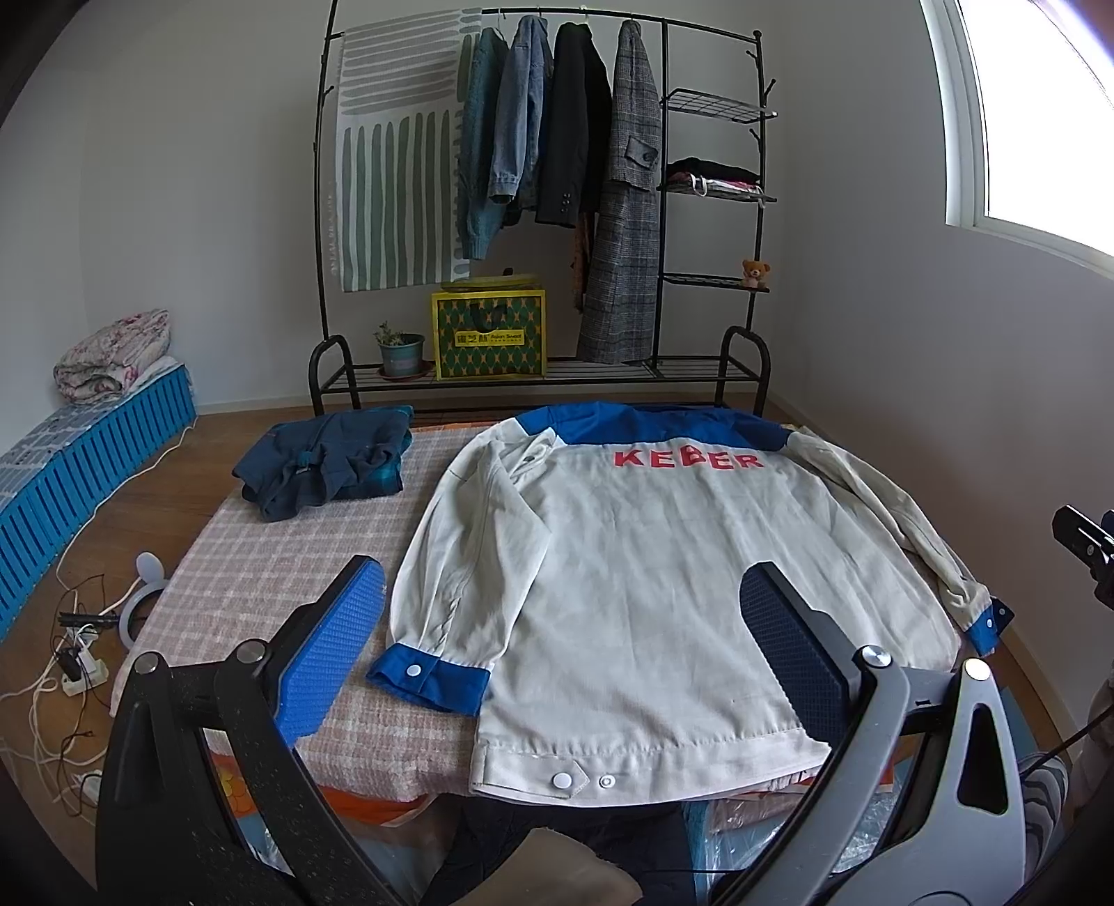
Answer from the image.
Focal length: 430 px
Find the distance between the large off-white work jacket at 627,593 and the camera. Measure in mm. If something is missing from the image, reply "none". About 434 mm
Point to a blue cuff. If something is missing from the image, reply "none". 425,677
Find a checked table cover. Give the pixel, then the depth in mm. If something is missing from the image, reply "none". 265,572, 461 mm
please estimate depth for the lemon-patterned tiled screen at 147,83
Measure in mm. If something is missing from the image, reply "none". none
